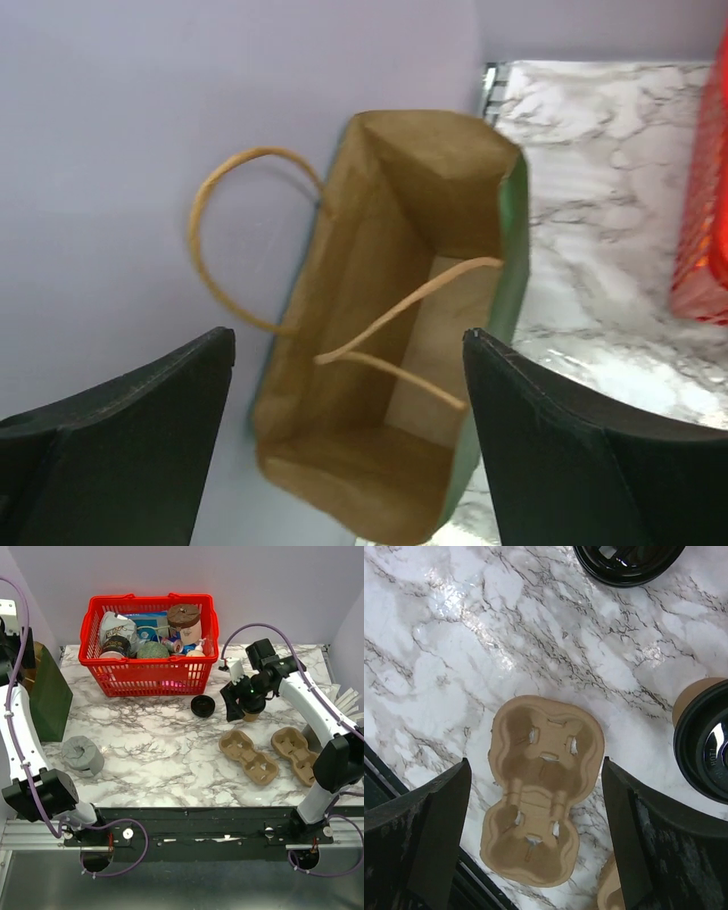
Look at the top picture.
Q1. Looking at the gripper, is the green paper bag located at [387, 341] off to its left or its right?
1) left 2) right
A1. 2) right

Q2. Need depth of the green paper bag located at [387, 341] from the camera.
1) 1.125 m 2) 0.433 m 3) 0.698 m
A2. 2) 0.433 m

